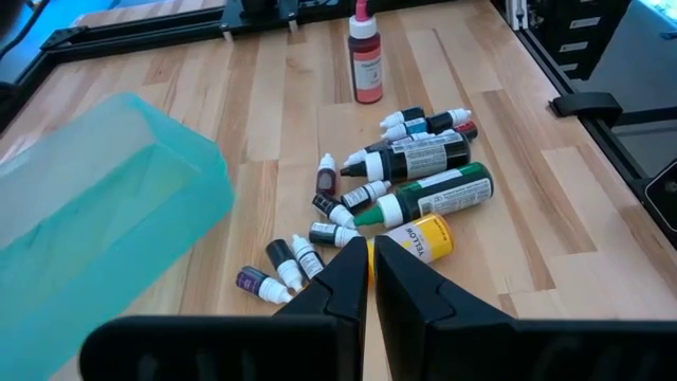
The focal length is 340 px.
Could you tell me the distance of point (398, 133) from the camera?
13.97 inches

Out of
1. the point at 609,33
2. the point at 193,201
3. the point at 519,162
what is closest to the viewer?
the point at 193,201

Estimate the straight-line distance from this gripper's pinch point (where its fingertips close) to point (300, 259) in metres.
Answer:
0.178

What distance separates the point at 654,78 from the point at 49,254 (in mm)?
2302

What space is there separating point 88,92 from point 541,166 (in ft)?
1.996

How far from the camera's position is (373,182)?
1.040 ft

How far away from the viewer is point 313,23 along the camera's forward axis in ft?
1.796

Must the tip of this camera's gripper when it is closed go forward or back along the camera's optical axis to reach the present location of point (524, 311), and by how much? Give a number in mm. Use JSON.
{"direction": "forward", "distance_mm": 139}

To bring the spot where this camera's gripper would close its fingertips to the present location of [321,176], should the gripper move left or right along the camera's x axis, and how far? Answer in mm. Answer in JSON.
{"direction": "left", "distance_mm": 29}

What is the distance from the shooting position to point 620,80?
65.02 inches

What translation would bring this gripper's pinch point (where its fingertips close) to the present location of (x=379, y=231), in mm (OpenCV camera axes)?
(24, 14, 194)

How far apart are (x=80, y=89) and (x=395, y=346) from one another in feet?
2.053

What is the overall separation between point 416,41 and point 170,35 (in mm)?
391

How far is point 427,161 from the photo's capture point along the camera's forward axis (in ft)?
1.018

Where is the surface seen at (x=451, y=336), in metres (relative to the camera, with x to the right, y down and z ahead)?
(0.016, 0.021, 0.050)

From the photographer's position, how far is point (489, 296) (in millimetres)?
258

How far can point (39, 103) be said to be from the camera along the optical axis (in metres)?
0.505

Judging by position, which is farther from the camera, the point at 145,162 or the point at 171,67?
the point at 171,67

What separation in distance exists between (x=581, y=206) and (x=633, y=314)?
92 mm

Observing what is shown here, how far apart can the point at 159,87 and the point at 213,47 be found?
0.111m

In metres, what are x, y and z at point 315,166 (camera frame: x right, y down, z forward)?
(-0.026, -0.028, 0.360)

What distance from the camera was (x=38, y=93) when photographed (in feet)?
1.712

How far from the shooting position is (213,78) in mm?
487

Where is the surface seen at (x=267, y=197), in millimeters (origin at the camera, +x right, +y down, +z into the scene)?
(-74, 4, 343)

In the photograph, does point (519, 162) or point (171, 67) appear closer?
point (519, 162)

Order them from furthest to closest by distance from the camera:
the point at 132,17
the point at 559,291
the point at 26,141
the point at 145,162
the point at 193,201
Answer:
the point at 132,17 → the point at 26,141 → the point at 145,162 → the point at 193,201 → the point at 559,291

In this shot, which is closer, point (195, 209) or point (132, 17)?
point (195, 209)
